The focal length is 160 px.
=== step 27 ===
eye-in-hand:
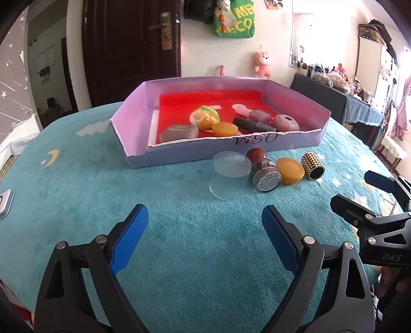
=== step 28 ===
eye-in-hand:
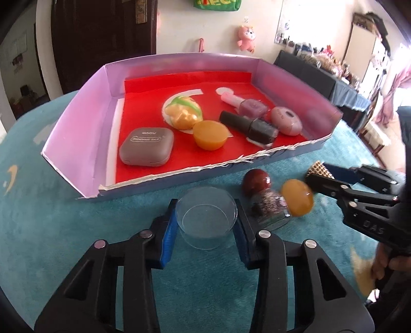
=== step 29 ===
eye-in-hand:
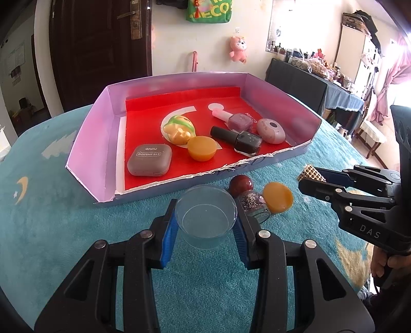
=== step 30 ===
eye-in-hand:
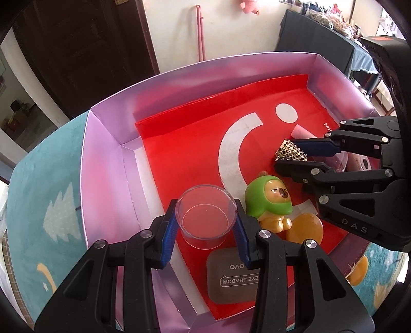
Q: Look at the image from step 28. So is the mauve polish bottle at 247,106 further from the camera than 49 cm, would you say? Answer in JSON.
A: {"result": false}
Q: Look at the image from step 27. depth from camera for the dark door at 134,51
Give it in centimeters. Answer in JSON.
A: {"result_cm": 74.0}
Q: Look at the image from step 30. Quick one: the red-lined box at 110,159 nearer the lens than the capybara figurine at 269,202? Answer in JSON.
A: {"result": false}
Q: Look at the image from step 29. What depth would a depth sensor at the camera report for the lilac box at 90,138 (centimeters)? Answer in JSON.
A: {"result_cm": 14.8}
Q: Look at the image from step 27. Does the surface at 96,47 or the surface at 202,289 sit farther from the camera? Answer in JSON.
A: {"result": "surface at 96,47"}
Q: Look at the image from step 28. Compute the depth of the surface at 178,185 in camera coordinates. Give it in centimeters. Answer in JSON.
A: {"result_cm": 13.5}
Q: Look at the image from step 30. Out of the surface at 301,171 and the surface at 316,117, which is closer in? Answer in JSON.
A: {"result": "surface at 301,171"}
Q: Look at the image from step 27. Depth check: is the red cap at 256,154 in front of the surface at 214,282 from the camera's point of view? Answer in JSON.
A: {"result": false}
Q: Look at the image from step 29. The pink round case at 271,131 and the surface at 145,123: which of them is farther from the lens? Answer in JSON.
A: {"result": "surface at 145,123"}
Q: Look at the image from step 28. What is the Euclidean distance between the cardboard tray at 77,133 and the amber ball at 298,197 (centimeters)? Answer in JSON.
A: {"result_cm": 21.0}
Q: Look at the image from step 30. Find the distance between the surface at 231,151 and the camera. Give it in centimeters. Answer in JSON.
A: {"result_cm": 15.7}
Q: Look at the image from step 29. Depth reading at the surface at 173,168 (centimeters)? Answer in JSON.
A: {"result_cm": 18.4}
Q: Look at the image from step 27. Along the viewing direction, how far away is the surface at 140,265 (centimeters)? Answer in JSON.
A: {"result_cm": 9.7}
